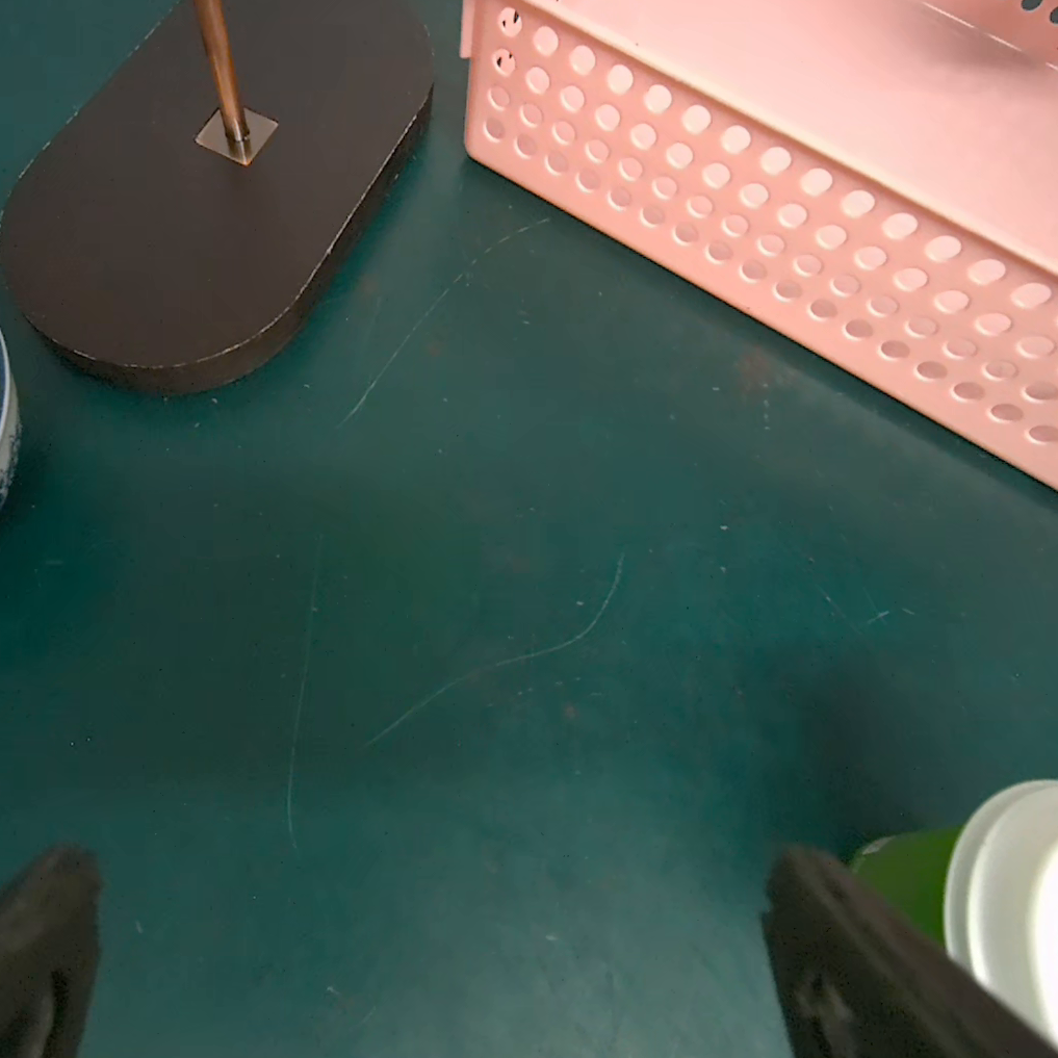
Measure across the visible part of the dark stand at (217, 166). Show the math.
Actual size ~ 12.3 cm
Edges: (78, 112), (365, 225)
Apparent size = sqrt((365 - 78)**2 + (225 - 112)**2) = 308 px
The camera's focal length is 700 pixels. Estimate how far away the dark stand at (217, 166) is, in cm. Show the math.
Depth = focal length * actual size / apparent size = 700 * 12.3 / 308 = 28.0 cm
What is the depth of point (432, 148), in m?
0.309
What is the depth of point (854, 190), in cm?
22.1
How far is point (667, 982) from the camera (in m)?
0.201
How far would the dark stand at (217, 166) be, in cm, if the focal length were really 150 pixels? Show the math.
Depth = focal length * actual size / apparent size = 150 * 12.3 / 308 = 6.0 cm
